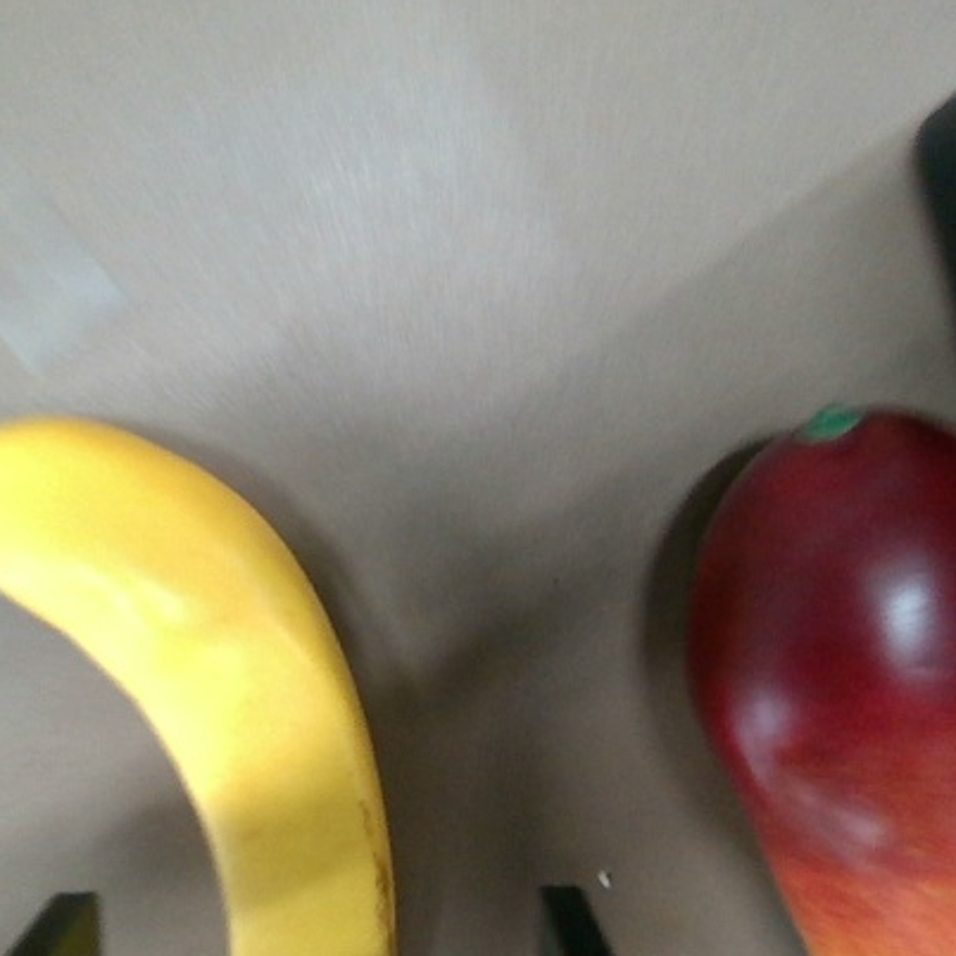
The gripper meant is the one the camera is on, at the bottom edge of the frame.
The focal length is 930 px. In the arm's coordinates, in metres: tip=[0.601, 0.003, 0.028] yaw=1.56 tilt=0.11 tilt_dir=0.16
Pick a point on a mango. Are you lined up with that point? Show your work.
Mango: at (912, 731)
Going straight down, the gripper lands at: (323, 913)
Error right in the picture ≈ 0.093 m
Error up in the picture ≈ 0.040 m
Picture right, in the arm's axes = (cos(yaw), sin(yaw)) = (cos(1.56), sin(1.56)) = (0.011, 1.000)
Picture up, in the arm's axes = (-sin(yaw), cos(yaw)) = (-1.000, 0.011)
Move = error right × picture right + error up × picture up = 0.093 × (0.011, 1.000) + 0.040 × (-1.000, 0.011) = (-0.039, 0.093) m
Goal = tip + move = (0.601, 0.003) + (-0.039, 0.093) = (0.562, 0.096) m
Distance to move = √((-0.039)² + 0.093²) = 0.101 m
Lined up (within 0.02 m)? 0.101 ≥ 0.02, so no
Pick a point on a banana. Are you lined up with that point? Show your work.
Banana: at (253, 707)
Going straight down, the gripper lands at: (323, 913)
Error right in the picture ≈ -0.011 m
Error up in the picture ≈ 0.039 m
Picture right, in the arm's axes = (cos(yaw), sin(yaw)) = (cos(1.56), sin(1.56)) = (0.011, 1.000)
Picture up, in the arm's axes = (-sin(yaw), cos(yaw)) = (-1.000, 0.011)
Move = error right × picture right + error up × picture up = -0.011 × (0.011, 1.000) + 0.039 × (-1.000, 0.011) = (-0.039, -0.011) m
Goal = tip + move = (0.601, 0.003) + (-0.039, -0.011) = (0.562, -0.008) m
Distance to move = √((-0.039)² + (-0.011)²) = 0.041 m
Lined up (within 0.02 m)? 0.041 ≥ 0.02, so no
